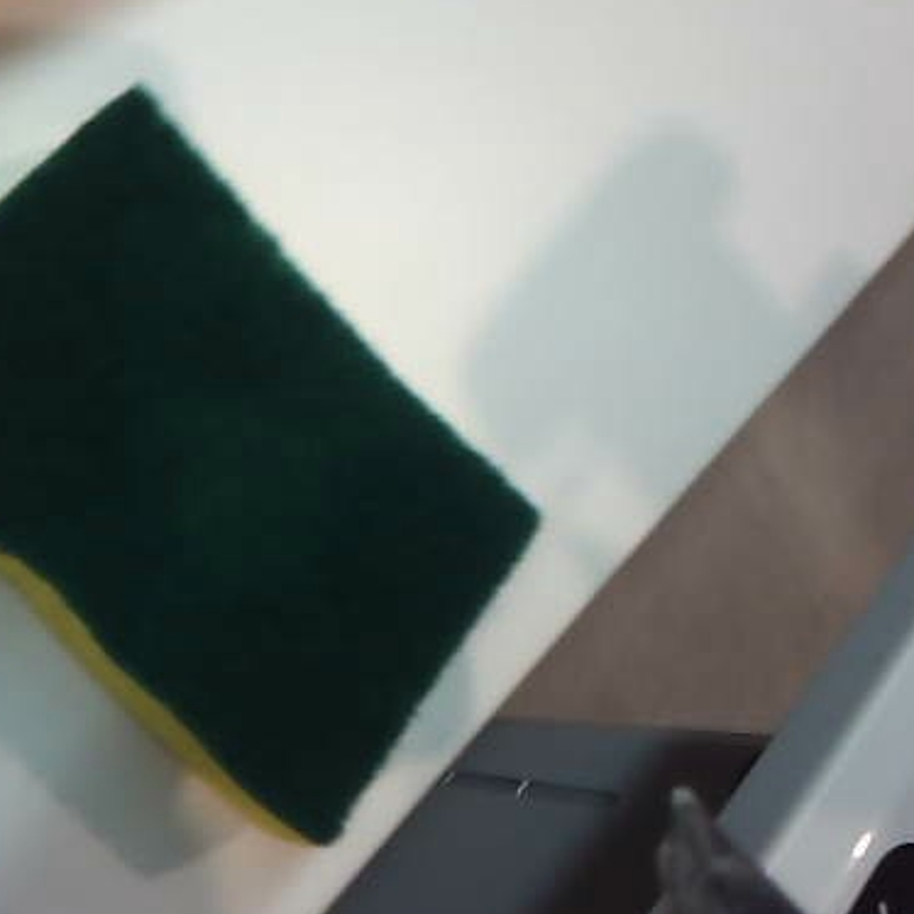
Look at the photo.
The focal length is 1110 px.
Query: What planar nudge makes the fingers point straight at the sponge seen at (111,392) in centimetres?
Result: 2.5 to the left / 0.1 up
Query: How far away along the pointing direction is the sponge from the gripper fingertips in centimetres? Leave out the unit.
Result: 7.9
